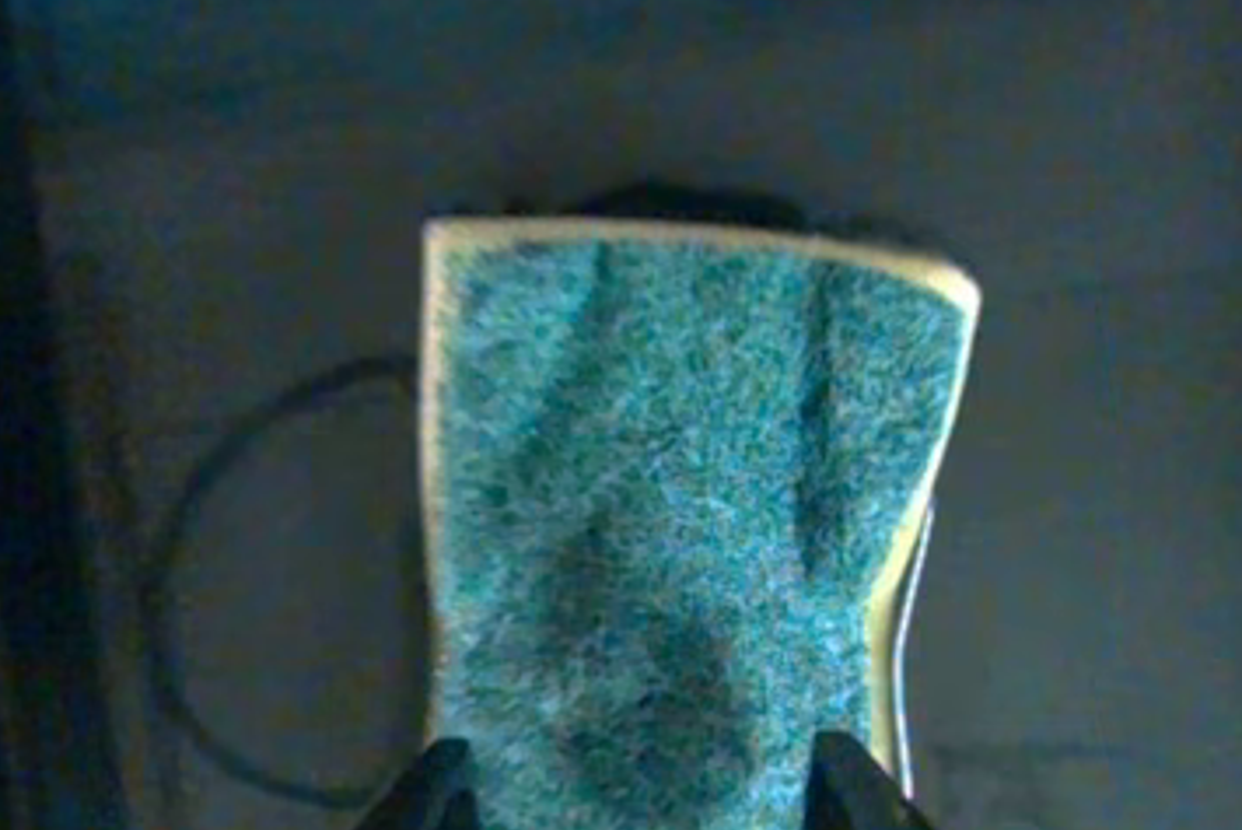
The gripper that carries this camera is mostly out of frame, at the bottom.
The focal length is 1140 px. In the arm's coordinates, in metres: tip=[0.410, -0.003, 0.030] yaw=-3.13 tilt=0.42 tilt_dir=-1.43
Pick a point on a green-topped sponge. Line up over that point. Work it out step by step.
Green-topped sponge: at (683, 495)
Going straight down, the gripper lands at: (650, 737)
Offset right in the picture ≈ 0.002 m
Offset up in the picture ≈ 0.023 m
Picture right, in the arm's axes = (cos(yaw), sin(yaw)) = (cos(-3.13), sin(-3.13)) = (-1.000, -0.012)
Picture up, in the arm's axes = (-sin(yaw), cos(yaw)) = (0.012, -1.000)
Move = offset right × picture right + offset up × picture up = 0.002 × (-1.000, -0.012) + 0.023 × (0.012, -1.000) = (-0.002, -0.023) m
Target = tip + move = (0.410, -0.003) + (-0.002, -0.023) = (0.408, -0.026) m
Length of the move = √((-0.002)² + (-0.023)²) = 0.023 m
Already lined up (within 0.02 m)? 0.023 ≥ 0.02, so no
